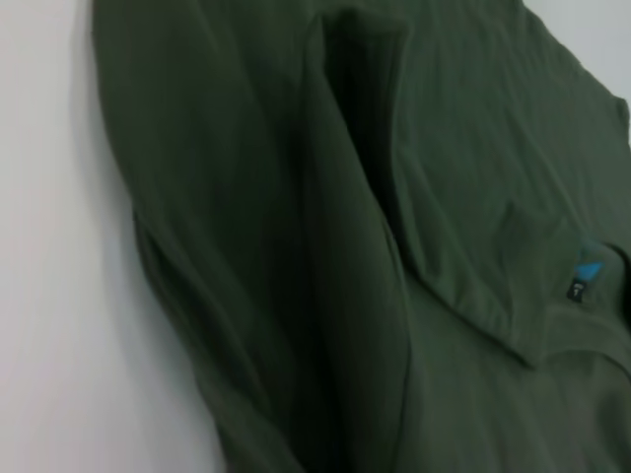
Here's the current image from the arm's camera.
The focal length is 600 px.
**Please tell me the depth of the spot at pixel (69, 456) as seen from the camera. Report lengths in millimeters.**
142 mm

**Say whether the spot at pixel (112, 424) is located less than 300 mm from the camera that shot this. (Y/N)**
Y

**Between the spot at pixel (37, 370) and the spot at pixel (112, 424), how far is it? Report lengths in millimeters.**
23 mm

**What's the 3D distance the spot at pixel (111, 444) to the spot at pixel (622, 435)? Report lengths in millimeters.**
288 mm

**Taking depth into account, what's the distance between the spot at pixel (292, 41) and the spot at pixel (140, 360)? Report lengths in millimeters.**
142 mm

